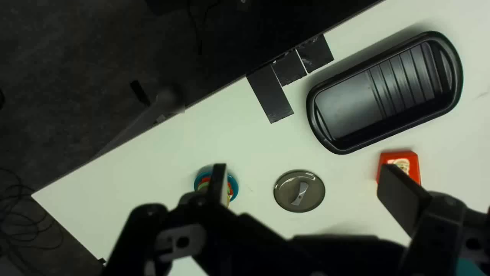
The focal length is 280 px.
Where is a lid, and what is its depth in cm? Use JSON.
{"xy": [298, 187], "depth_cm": 61.6}
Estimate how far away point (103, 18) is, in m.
1.297
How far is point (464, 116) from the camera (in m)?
0.521
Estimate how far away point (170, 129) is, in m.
0.584
